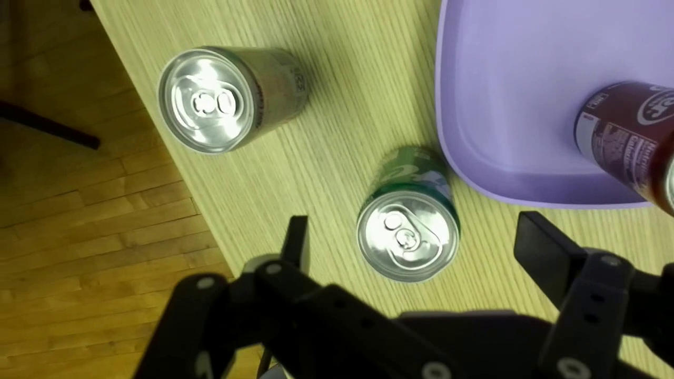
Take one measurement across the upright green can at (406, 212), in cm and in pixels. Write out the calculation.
Physical size: about 5.3 cm
Endpoints: (369, 195), (460, 237)
Size in the image = sqrt((460 - 369)^2 + (237 - 195)^2) = 100 px
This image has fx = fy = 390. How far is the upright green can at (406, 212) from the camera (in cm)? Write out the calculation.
Distance from the camera = focal length * physical size / size in the image = 390 * 5.3 / 100 = 20.7 cm
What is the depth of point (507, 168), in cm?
28.7
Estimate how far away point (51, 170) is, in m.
1.24
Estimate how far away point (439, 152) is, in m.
0.29
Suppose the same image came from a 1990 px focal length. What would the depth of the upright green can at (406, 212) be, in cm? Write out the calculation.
Distance from the camera = focal length * physical size / size in the image = 1990 * 5.3 / 100 = 105.5 cm
